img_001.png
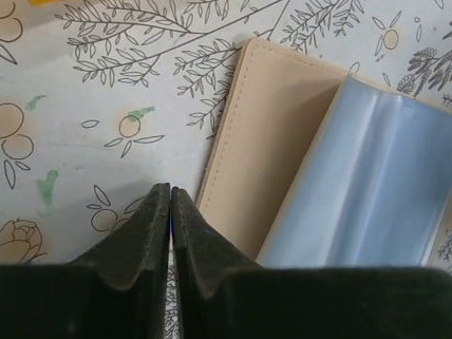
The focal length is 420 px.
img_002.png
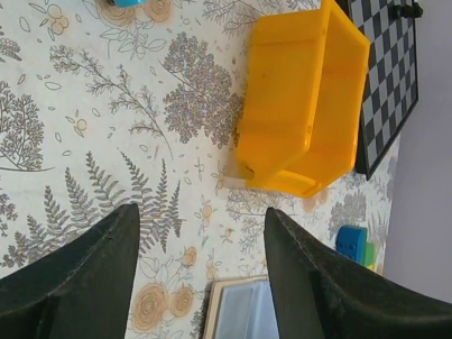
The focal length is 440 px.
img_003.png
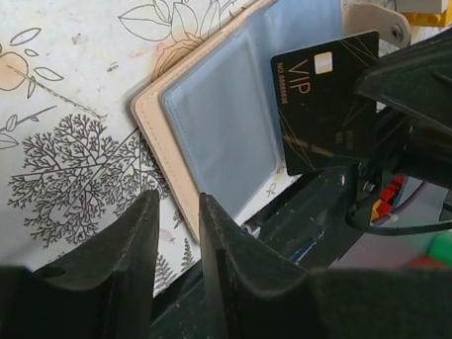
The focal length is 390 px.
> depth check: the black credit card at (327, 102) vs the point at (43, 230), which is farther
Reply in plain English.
the black credit card at (327, 102)
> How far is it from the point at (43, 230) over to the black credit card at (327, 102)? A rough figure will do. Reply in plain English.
Approximately 16cm.
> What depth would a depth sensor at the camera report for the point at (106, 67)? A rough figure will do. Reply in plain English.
Roughly 14cm from the viewpoint.
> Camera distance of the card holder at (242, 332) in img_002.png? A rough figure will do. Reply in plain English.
Somewhere near 46cm.
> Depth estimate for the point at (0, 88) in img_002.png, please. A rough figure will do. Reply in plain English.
It's 24cm away.
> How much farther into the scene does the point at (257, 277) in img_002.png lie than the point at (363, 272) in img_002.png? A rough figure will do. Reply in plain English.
The point at (257, 277) in img_002.png is farther by 39cm.
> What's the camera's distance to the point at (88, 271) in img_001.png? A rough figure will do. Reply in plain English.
It's 3cm away.
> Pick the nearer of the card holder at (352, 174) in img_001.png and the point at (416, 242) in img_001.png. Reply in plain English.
That's the card holder at (352, 174) in img_001.png.
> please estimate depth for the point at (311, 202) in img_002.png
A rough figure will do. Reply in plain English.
The point at (311, 202) in img_002.png sits about 58cm away.
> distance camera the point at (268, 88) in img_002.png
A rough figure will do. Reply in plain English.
That's 41cm.
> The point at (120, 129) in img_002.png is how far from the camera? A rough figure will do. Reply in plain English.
It's roughly 31cm from the lens.
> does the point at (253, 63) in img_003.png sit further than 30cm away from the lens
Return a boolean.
False
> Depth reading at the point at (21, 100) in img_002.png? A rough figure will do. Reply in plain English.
It's roughly 25cm from the lens.
